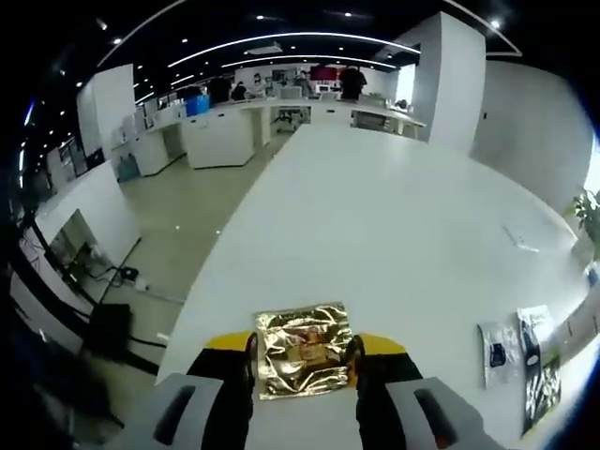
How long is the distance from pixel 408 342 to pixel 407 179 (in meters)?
0.276

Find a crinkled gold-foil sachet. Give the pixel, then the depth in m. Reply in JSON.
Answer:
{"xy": [303, 348], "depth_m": 0.111}

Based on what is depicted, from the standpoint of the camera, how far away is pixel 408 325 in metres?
0.120

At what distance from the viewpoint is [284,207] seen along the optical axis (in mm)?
220

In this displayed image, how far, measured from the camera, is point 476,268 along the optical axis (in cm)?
15.5

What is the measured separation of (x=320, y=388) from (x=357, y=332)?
45mm

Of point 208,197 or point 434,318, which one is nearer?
point 434,318

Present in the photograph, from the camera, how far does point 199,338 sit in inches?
4.35

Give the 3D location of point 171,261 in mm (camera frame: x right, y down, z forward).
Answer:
(-937, 107, 1135)

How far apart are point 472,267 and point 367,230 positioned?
0.126m

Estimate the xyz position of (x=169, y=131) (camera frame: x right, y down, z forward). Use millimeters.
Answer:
(-2154, -1779, 2158)

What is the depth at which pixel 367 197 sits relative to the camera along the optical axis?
0.789 ft

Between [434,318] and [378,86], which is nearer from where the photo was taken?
[434,318]

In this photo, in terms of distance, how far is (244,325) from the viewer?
0.397 feet

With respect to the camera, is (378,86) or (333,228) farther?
(378,86)

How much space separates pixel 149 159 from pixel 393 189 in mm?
3361

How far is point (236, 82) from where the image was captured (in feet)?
10.823

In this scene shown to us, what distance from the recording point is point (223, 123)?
176.6 cm
